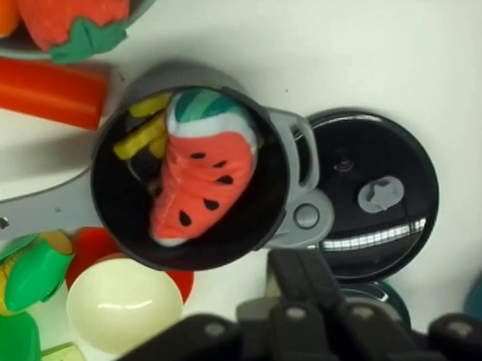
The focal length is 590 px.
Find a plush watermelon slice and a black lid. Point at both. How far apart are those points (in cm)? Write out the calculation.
Plush watermelon slice: pixel (204, 182), depth ≈ 35.1 cm
Black lid: pixel (382, 149), depth ≈ 39.7 cm
Difference across the image ≈ 12.4 cm
Depth difference = 39.7 − 35.1 = 4.6 cm
Distance = √(difference across the image² + depth difference²) = √(12.4² + 4.6²) = 13.2 cm
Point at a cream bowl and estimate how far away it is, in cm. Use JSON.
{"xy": [125, 302], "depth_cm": 43.7}
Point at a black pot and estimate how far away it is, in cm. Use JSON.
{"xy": [116, 206], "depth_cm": 36.7}
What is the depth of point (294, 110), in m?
0.402
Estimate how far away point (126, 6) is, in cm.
26.5
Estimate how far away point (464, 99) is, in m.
0.403
